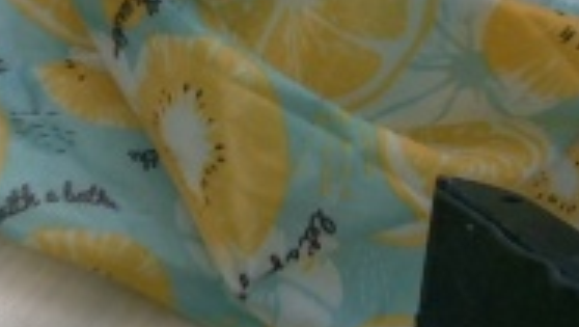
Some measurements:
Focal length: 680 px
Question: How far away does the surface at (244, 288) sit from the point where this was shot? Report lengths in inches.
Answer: 6.1 inches.

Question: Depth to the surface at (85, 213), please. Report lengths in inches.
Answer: 5.8 inches.

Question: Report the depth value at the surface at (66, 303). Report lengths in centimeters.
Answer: 14.8 centimeters.

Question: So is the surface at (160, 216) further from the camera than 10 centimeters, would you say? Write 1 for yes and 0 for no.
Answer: 1

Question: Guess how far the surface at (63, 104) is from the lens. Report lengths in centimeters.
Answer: 15.9 centimeters.

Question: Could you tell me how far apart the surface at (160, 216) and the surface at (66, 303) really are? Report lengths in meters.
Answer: 0.030 meters.

